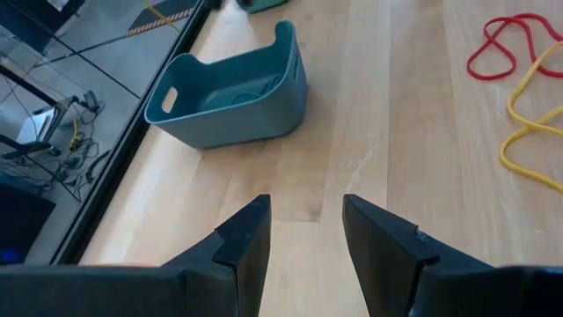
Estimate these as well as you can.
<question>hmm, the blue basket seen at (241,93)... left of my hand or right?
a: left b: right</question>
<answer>a</answer>
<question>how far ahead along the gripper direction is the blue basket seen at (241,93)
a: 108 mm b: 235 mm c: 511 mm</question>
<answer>b</answer>
